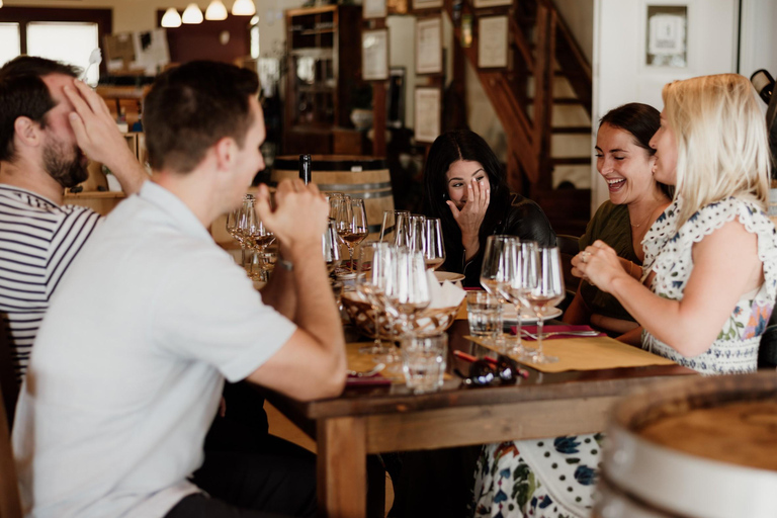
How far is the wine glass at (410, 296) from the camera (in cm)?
163.5
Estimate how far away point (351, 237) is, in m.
2.76
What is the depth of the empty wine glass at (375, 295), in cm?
171.4
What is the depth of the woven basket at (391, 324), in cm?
184.4
